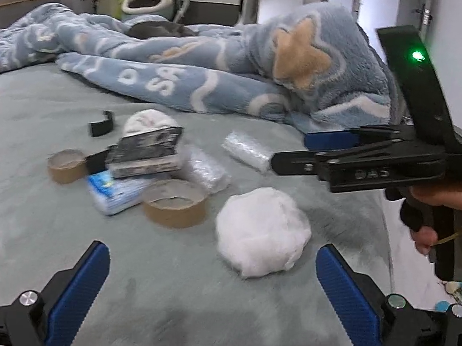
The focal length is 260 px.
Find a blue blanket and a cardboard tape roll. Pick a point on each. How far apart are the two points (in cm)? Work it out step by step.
Blue blanket: at (306, 69), depth ≈ 31.5 cm
Cardboard tape roll: at (174, 203), depth ≈ 21.5 cm
Gap in the image plane ≈ 22.7 cm
Depth gap = 31.5 - 21.5 = 10.0 cm
Straight-line distance = √(gap in the image plane² + depth gap²) = √(22.7² + 10.0²) = 24.8 cm
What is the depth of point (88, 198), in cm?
23.8
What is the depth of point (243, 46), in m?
0.41
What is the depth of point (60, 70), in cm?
65.4
